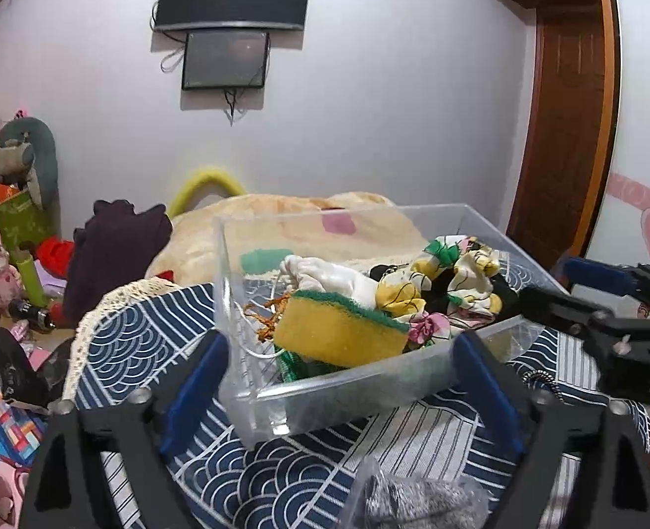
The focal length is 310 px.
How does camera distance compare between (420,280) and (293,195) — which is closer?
(420,280)

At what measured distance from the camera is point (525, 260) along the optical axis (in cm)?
23.1

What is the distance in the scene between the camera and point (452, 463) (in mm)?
156

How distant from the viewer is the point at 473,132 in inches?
68.53

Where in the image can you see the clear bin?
(341,391)

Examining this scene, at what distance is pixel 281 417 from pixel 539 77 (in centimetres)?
257.4

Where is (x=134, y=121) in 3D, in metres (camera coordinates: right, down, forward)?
(-0.943, -0.679, 1.152)

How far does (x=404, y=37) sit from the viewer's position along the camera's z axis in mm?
1317

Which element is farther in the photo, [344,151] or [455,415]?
[344,151]

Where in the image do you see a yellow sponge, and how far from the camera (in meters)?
[336, 332], 0.132 meters

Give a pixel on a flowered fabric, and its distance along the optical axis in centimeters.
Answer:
(460, 272), 18.1 centimeters

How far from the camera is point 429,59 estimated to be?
141.8 cm

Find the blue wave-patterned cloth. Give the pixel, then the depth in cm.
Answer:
[153, 342], 22.1 cm

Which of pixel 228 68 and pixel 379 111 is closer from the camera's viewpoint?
pixel 228 68

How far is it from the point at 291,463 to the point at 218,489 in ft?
0.164

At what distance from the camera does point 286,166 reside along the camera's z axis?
1.521m

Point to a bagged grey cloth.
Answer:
(416, 520)

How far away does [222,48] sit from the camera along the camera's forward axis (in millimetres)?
1072

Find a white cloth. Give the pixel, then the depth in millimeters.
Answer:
(336, 277), 203 millimeters

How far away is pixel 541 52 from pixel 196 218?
8.260ft

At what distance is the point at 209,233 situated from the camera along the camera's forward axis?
2.180 feet

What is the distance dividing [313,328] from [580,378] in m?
0.269

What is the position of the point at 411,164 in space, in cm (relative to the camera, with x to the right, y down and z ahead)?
(52.4, -60.4, 173.0)
